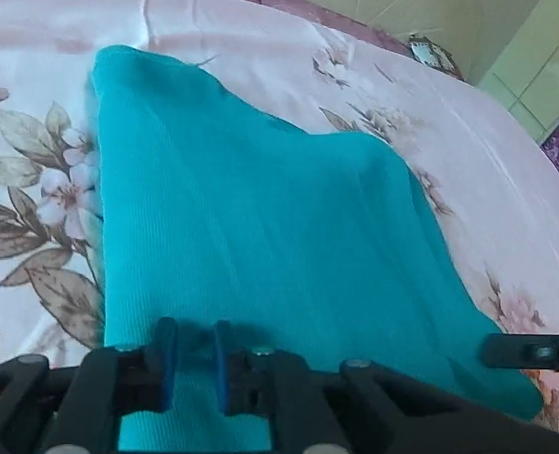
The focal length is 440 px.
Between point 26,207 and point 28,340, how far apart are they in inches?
2.74

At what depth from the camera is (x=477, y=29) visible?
2197 mm

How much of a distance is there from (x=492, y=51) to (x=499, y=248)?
8.331ft

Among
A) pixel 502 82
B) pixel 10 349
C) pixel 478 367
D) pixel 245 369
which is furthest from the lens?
pixel 502 82

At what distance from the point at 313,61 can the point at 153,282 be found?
39.2cm

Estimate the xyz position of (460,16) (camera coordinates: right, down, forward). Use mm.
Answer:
(1049, -1134, 2077)

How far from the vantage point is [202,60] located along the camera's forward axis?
1.171 ft

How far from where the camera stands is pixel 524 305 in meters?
0.387

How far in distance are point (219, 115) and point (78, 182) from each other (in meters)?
0.110

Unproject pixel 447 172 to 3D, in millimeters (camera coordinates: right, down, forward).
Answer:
(200, -62, 487)

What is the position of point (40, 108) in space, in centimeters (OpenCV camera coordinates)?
(-14.1, -7.3, 22.7)

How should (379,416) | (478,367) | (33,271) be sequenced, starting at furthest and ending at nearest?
(478,367) > (33,271) > (379,416)

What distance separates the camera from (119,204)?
0.198m

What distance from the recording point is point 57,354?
6.02 inches

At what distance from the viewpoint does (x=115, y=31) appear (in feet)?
1.052

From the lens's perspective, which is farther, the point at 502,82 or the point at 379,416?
the point at 502,82

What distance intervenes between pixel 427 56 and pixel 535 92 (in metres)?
0.927

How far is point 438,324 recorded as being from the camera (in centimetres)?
24.4

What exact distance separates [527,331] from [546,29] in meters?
2.726

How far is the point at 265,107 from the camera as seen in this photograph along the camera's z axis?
1.187 feet

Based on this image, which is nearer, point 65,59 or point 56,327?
point 56,327

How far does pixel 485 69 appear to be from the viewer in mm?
2511

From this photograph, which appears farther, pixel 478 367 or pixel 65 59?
pixel 65 59
